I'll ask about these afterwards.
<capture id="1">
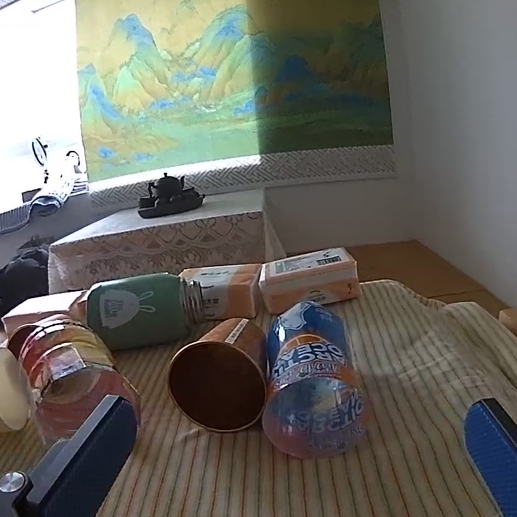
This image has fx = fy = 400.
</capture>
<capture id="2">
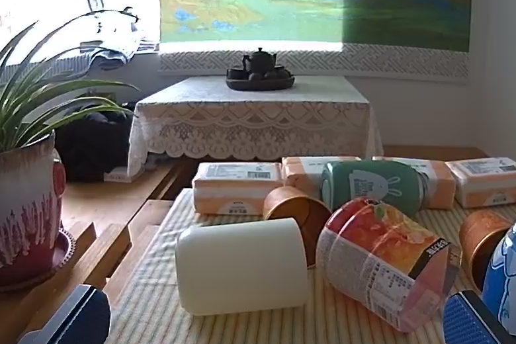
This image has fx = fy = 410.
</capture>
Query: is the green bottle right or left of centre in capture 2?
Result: right
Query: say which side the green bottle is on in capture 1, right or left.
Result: left
